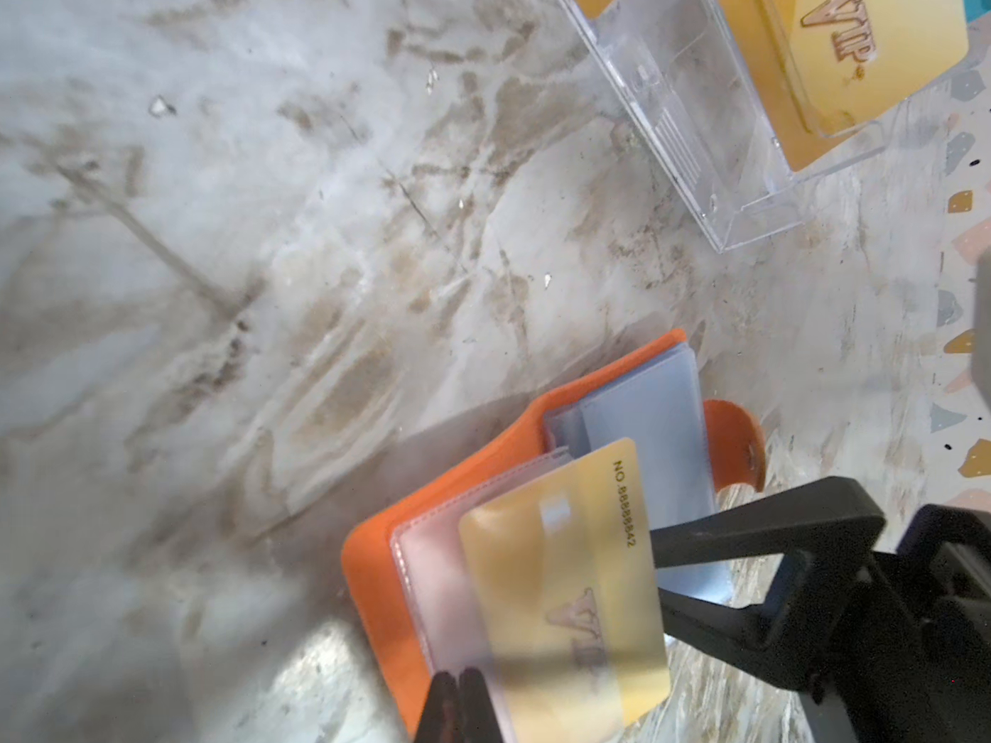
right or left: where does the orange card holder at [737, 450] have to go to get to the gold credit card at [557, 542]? left
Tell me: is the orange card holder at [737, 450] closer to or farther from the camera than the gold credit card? farther
